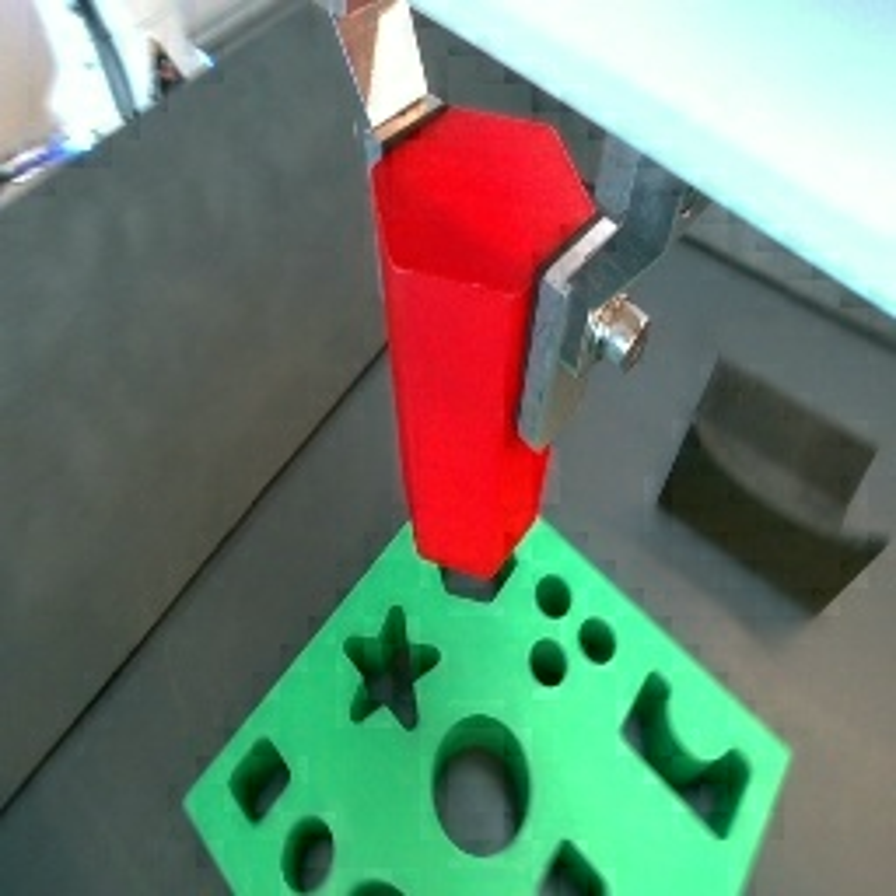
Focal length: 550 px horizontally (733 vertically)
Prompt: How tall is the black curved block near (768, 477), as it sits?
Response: It's 6.4 centimetres tall.

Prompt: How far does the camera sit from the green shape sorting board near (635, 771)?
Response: About 28.4 centimetres from the camera.

